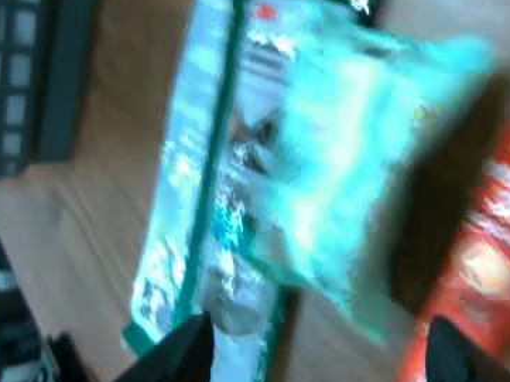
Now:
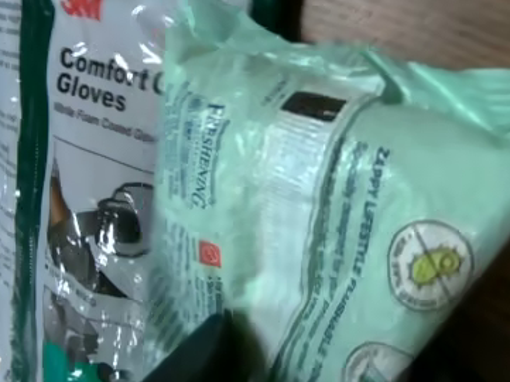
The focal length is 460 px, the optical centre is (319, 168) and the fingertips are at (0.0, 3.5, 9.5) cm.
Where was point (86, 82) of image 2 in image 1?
[261, 56]
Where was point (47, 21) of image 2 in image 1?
[242, 22]
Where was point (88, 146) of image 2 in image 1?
[258, 88]
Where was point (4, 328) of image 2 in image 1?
[191, 201]
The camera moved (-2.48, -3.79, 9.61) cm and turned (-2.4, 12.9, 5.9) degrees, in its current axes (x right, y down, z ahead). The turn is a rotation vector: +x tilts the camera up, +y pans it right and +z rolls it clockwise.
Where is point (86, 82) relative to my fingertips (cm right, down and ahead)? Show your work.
In image 1: (261, 56)
Lens distortion: small
Corrected for the turn = (261, 56) rotated by (2.4, -12.9, -5.9) degrees = (136, 41)
Shift in x = 136 - 86 = 50 px
Pixels from centre = 136 - 319 = -183 px
Depth = (focal length * move right - pixels from centre * move ahead) / shift = (460 * (-2.48) - (-183) * 9.61) / 50 = (-1140.8 - (-1758.63)) / 50 = 617.83 / 50 = 12.4 cm
Right of the camera = (x - centre x) * depth / focal length = (86 - 319) * 12.4 / 460 = -6.3 cm
Down from the camera = (y - centre y) * depth / focal length = (82 - 168) * 12.4 / 460 = -2.3 cm
Offset = (right, down, depth) - fingertips = (-6.3, -2.3, 12.4) - (0.0, 3.5, 9.5) = (-6.3, -5.8, 2.9) cm
Between the fingers? no
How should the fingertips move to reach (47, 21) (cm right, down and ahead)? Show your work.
In image 1: (242, 22)
Lens distortion: small
Corrected for the turn = (242, 22) rotated by (2.4, -12.9, -5.9) degrees = (110, 4)
Shift in x = 110 - 47 = 63 px
Pixels from centre = 110 - 319 = -209 px
Depth = (focal length * move right - pixels from centre * move ahead) / shift = (460 * (-2.48) - (-209) * 9.61) / 63 = (-1140.8 - (-2008.49)) / 63 = 867.69 / 63 = 13.8 cm
Right of the camera = (x - centre x) * depth / focal length = (47 - 319) * 13.8 / 460 = -8.2 cm
Down from the camera = (y - centre y) * depth / focal length = (21 - 168) * 13.8 / 460 = -4.4 cm
Offset = (right, down, depth) - fingertips = (-8.2, -4.4, 13.8) - (0.0, 3.5, 9.5) = (-8.2, -7.9, 4.3) cm
Between the fingers? no
